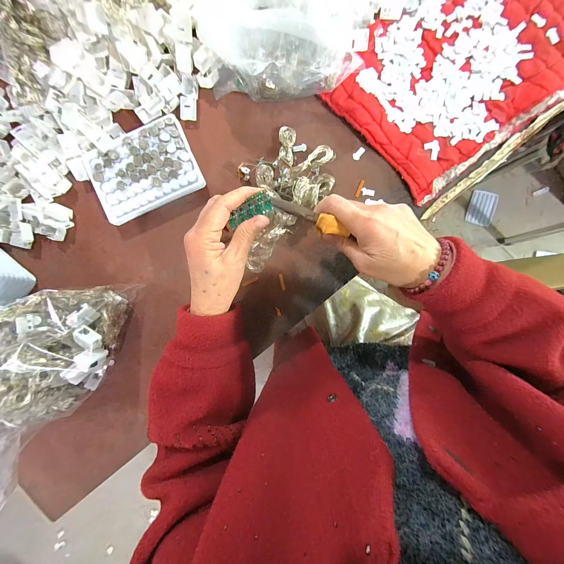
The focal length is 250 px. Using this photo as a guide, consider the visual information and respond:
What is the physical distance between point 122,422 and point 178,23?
0.499 m

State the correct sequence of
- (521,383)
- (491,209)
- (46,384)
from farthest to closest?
(491,209)
(46,384)
(521,383)

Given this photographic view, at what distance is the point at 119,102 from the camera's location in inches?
12.75

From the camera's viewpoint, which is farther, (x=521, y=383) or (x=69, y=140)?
(x=69, y=140)

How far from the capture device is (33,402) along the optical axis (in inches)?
10.78

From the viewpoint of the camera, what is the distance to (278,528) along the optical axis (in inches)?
7.68

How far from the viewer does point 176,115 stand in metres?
0.323

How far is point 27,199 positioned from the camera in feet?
1.072

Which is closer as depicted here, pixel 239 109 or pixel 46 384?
pixel 46 384

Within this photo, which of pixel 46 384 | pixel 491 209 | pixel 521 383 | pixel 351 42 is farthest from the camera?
pixel 491 209

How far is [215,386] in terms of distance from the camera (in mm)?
267

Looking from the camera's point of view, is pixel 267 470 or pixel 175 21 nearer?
pixel 267 470

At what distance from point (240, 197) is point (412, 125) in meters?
0.247

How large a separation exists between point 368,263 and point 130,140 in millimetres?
328

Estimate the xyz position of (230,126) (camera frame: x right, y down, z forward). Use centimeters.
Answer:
(-6.8, -20.5, 33.5)

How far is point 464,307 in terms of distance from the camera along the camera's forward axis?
0.223m

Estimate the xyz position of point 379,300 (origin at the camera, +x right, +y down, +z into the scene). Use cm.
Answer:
(18.2, 3.5, 47.5)

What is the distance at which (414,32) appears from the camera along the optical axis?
313mm

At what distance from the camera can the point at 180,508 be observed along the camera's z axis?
9.39 inches

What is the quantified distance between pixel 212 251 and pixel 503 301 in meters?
0.259

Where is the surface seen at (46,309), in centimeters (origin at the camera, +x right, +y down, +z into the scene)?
(-26.5, 3.1, 28.6)

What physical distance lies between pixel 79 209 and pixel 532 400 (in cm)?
51.3

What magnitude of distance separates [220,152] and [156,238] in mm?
142
